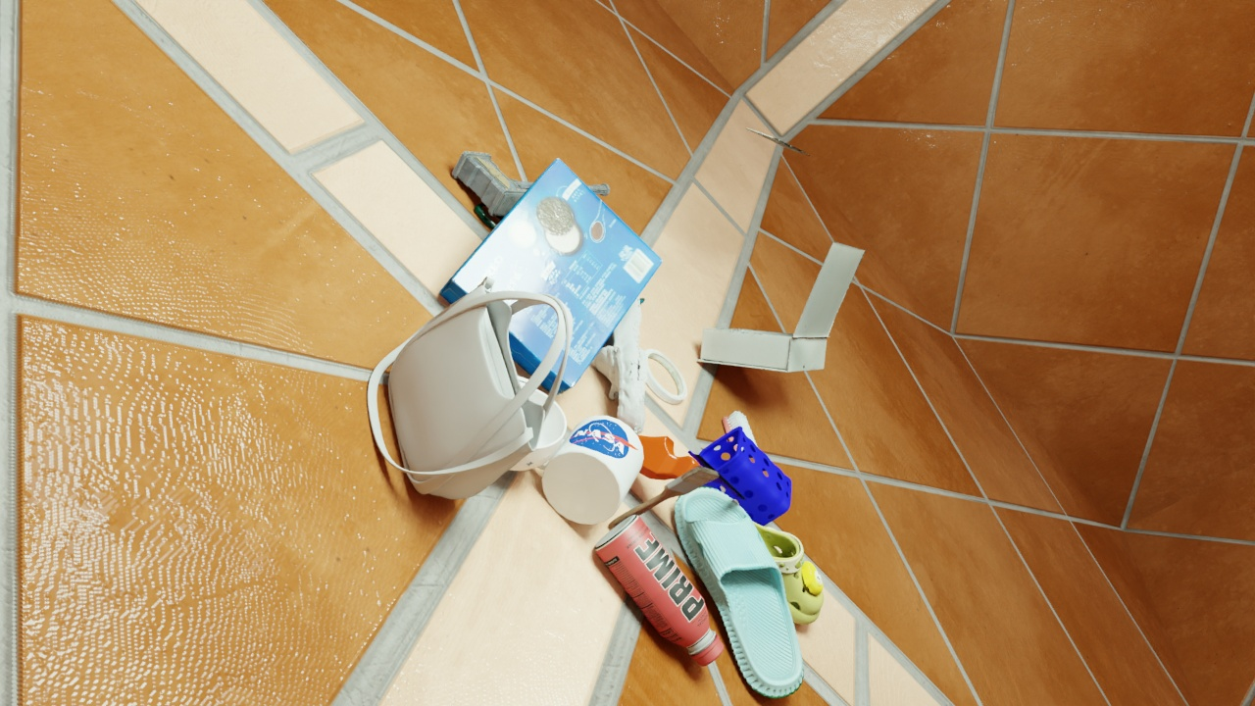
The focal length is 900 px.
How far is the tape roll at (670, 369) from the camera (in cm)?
135.2
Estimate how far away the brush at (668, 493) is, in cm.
101.8
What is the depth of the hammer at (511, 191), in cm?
136.7
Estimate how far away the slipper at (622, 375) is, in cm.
123.1
